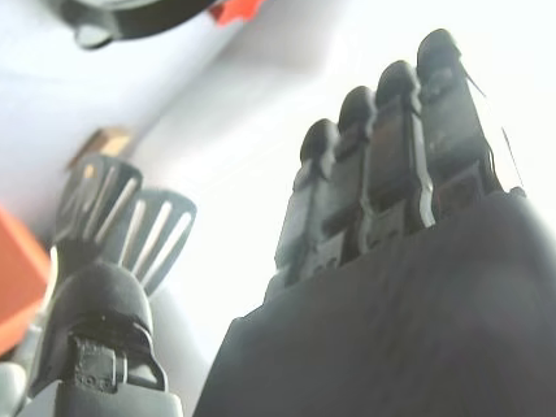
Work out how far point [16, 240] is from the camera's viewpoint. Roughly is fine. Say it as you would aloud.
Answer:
Thirty-eight centimetres.
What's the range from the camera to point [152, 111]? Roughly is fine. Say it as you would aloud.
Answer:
Forty-three centimetres.
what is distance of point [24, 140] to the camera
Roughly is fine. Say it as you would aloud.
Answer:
Thirty-four centimetres.
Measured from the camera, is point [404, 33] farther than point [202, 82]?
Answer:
No.
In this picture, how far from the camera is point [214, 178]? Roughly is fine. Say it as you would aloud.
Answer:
Forty-five centimetres.
